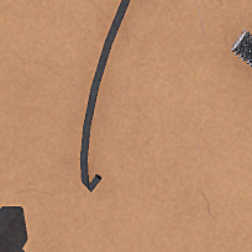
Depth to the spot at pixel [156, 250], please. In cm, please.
Roughly 26.6 centimetres
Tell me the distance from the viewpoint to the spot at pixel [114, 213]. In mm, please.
Roughly 263 millimetres
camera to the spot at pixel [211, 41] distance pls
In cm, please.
Roughly 22.8 centimetres
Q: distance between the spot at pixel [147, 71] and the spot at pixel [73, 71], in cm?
Roughly 3.3 centimetres
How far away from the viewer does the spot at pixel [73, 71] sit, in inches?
Roughly 9.6 inches
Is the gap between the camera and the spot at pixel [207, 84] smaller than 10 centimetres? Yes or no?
No
